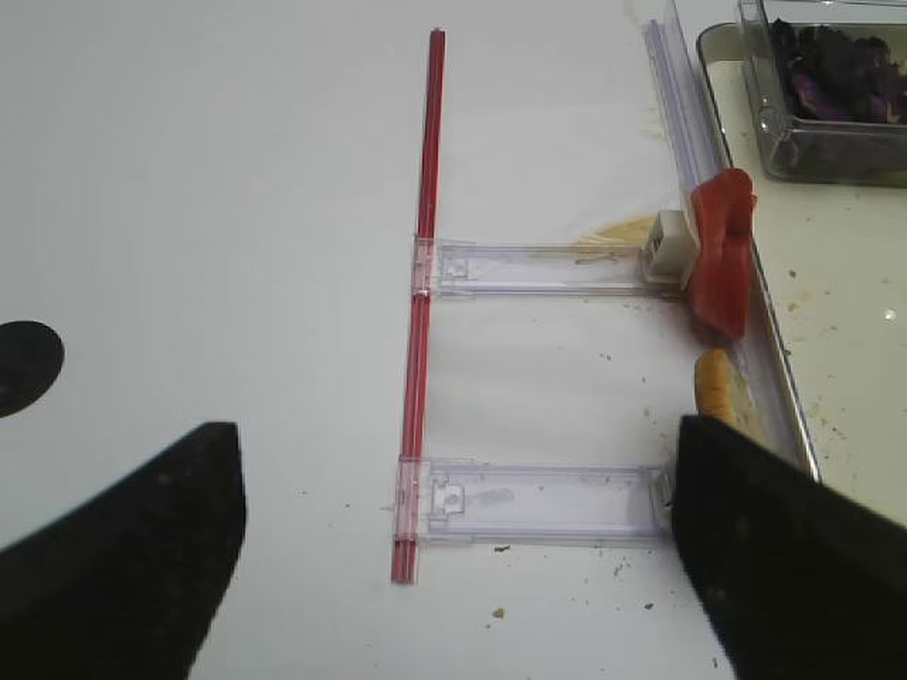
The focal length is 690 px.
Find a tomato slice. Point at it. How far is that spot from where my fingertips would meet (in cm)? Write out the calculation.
Where the fingertips would meet: at (461, 467), depth ≈ 12.1 cm
Tomato slice: at (723, 199), depth ≈ 36.1 cm
Ahead = object depth - fingertip depth = 36.1 - 12.1 = 24.0 cm
Right of the fingertips ≈ 13.8 cm
Down from the fingertips ≈ -8.4 cm
Total distance = sqrt(ahead^2 + right^2 + down^2) = sqrt(24.0^2 + 13.8^2 + (-8.4)^2) = 28.9 cm
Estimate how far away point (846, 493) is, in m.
0.332
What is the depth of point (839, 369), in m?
0.368
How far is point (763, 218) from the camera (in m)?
0.426
